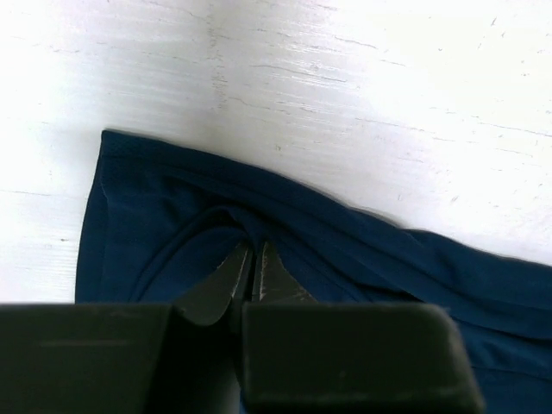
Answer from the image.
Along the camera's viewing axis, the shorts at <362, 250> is 17 cm out.
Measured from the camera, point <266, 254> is 12 cm away.
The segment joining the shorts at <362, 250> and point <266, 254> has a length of 7 cm.
